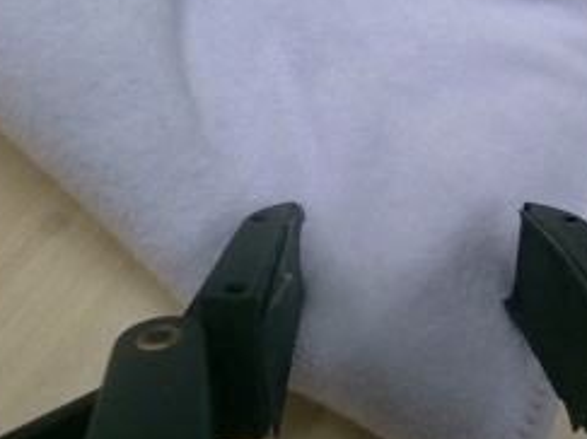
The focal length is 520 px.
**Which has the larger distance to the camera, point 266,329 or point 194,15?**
Point 194,15

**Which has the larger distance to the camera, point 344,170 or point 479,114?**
Point 479,114

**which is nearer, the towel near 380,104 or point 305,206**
Point 305,206

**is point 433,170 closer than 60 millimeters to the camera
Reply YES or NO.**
NO

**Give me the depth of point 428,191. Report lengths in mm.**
126 millimeters

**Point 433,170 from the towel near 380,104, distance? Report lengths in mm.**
23 millimeters

